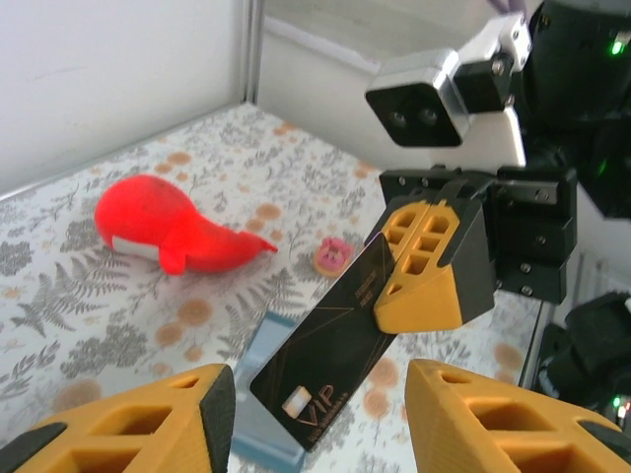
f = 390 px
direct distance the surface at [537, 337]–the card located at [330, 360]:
498 millimeters
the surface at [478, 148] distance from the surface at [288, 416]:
160 millimeters
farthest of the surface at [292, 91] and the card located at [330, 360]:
the surface at [292, 91]
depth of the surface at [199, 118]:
799 millimeters
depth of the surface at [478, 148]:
202 millimeters
